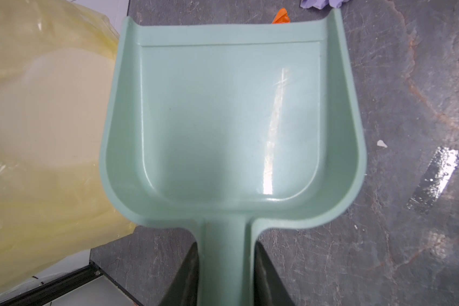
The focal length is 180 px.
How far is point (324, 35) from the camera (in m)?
0.122
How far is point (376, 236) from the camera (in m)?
0.211
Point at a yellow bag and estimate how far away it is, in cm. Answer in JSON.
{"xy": [42, 213], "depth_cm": 11.4}
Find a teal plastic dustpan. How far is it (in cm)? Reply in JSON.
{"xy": [233, 151], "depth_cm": 11.9}
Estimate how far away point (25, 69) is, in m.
0.106
